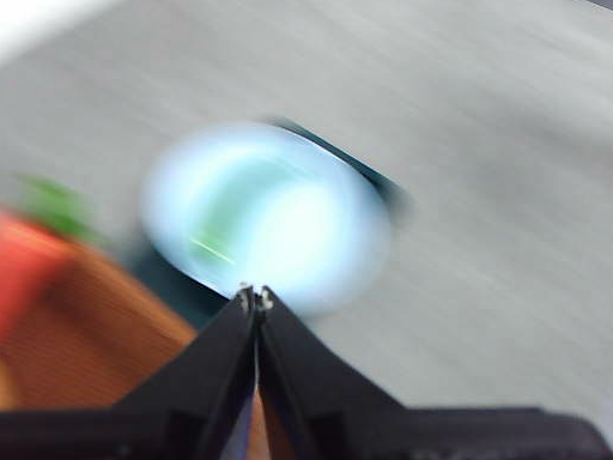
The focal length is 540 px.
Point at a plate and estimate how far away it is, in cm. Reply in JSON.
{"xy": [331, 243], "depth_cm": 52.7}
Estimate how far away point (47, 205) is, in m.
0.456
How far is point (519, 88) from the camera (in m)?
0.683
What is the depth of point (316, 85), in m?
0.690
